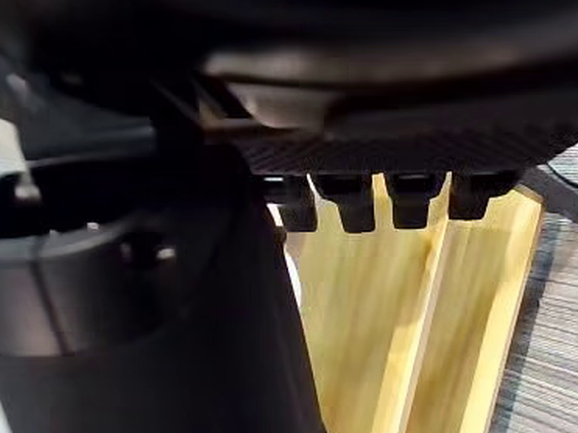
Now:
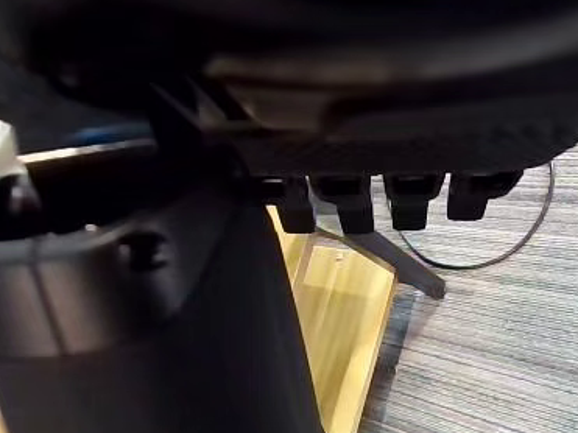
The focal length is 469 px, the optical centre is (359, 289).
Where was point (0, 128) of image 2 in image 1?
hidden
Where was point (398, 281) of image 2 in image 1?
[545, 210]
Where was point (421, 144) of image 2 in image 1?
on the gripper
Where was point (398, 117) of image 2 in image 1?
on the gripper
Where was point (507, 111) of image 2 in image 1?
on the gripper
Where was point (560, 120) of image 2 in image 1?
on the gripper
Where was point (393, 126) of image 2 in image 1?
on the gripper
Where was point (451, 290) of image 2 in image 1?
out of view
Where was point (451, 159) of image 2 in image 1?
on the gripper
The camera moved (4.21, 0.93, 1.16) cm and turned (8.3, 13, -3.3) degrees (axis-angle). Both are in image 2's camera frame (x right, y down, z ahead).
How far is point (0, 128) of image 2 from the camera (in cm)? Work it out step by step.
In image 1: hidden, so can't triangulate
Depth ≈ 29.5 cm
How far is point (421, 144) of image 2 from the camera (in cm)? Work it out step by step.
In image 1: it moves with the camera, so can't triangulate
Depth ≈ 6.0 cm
